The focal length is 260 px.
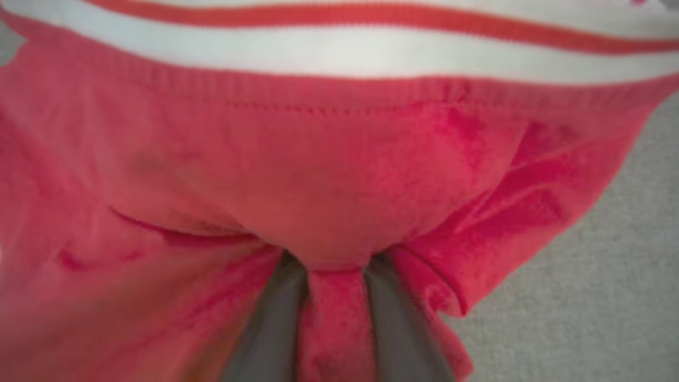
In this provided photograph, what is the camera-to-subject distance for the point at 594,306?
0.098 metres

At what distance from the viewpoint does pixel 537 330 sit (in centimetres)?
9.7

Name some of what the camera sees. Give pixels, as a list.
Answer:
- garment (339, 174)

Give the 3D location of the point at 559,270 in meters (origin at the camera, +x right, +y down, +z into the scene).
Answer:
(0.088, 0.034, 0.100)

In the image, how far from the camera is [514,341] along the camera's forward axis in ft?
0.317

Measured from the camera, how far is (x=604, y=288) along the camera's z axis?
0.099 metres

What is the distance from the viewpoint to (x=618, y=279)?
10.0cm

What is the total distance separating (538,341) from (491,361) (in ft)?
0.067

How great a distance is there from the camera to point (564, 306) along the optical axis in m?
0.098

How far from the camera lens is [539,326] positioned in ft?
0.319

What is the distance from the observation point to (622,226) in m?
0.102

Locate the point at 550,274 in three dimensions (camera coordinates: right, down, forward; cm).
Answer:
(8.4, 3.5, 9.9)
